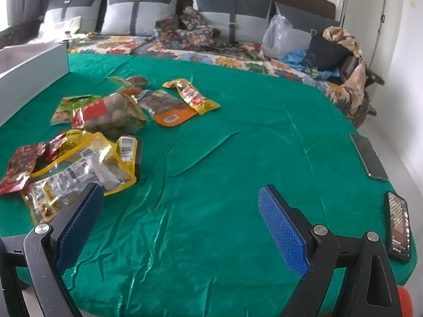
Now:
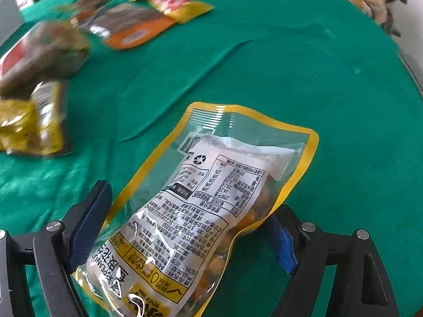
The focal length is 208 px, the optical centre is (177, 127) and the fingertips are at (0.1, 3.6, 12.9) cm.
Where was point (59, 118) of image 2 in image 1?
[135, 161]
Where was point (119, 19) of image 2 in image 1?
[160, 103]
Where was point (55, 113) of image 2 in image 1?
[134, 158]
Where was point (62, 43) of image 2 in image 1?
[133, 114]
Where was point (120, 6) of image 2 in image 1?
[159, 91]
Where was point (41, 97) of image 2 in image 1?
[124, 144]
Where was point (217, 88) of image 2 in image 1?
[218, 159]
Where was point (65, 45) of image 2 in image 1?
[135, 116]
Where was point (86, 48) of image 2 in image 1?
[145, 121]
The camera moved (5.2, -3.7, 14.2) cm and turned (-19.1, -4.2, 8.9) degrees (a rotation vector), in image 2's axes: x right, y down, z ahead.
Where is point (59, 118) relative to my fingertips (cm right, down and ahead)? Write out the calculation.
Match in image 1: (135, 161)
Lens distortion: too large to triangulate
Depth by eye ≈ 13.5 cm
Right of the camera ≈ -8.7 cm
Down from the camera ≈ -0.6 cm
From the fingertips = (right, down, depth) - fingertips = (-8.7, -0.6, 13.5) - (0.1, 3.6, 12.9) = (-8.8, -4.2, 0.6) cm
Would closing now pinch that exact spot? no
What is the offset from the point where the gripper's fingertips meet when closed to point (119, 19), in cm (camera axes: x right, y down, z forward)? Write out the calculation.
Match in image 1: (160, 103)
Lens distortion: too large to triangulate
Depth by eye ≈ 23.6 cm
Right of the camera ≈ -7.6 cm
Down from the camera ≈ -13.9 cm
From the fingertips = (right, down, depth) - fingertips = (-7.6, -13.9, 23.6) - (0.1, 3.6, 12.9) = (-7.7, -17.5, 10.7) cm
Would closing now pinch that exact spot? no
